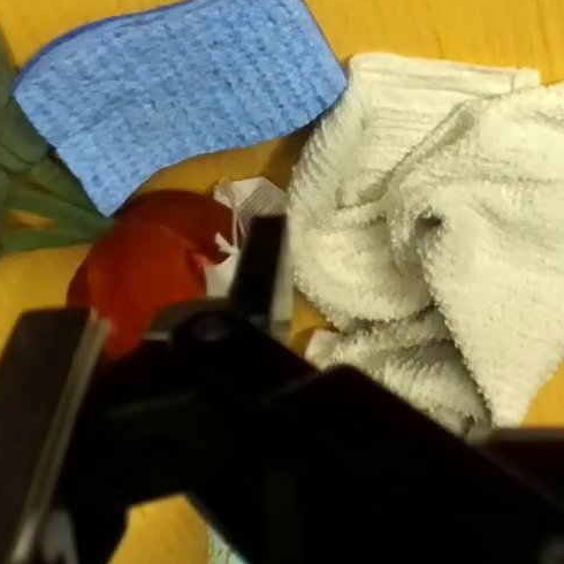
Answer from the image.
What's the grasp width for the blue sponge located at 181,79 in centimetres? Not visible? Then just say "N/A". My estimate is 5.7 cm.
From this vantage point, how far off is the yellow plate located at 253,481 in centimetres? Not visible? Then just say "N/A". N/A
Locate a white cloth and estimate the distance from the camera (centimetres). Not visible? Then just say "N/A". 523,202, 34.9 cm
